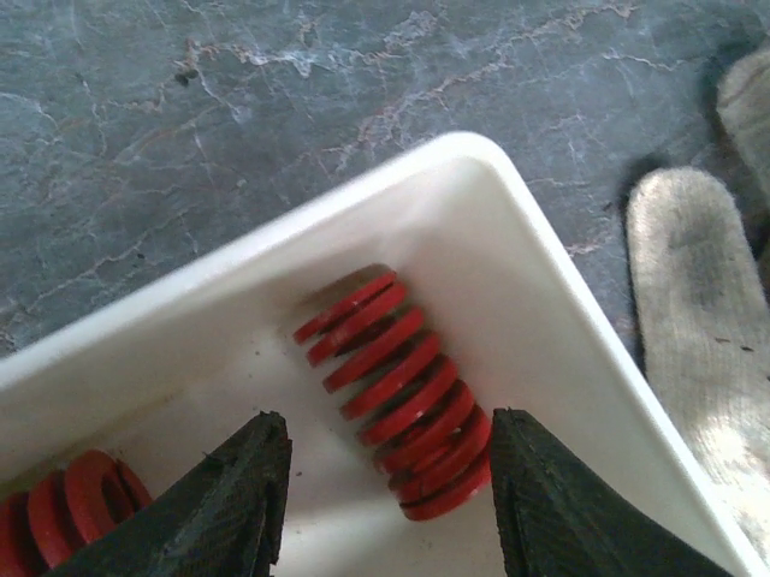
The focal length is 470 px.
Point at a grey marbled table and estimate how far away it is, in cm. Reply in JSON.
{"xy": [242, 108], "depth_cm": 13.8}
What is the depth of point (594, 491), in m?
0.07
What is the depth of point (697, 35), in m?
0.18
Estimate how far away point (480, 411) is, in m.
0.11
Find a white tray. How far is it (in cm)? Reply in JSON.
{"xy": [535, 283], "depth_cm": 7.7}
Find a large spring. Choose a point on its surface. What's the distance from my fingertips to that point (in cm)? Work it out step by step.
Where the fingertips would meet: at (396, 458), depth ≈ 9.5 cm
Large spring: at (391, 385), depth ≈ 10.7 cm
Forward = object depth - fingertip depth = 10.7 - 9.5 = 1.2 cm
Right of the fingertips ≈ -0.1 cm
Down from the fingertips ≈ -1.3 cm
Total distance = sqrt(forward^2 + right^2 + down^2) = sqrt(1.2^2 + (-0.1)^2 + (-1.3)^2) = 1.8 cm
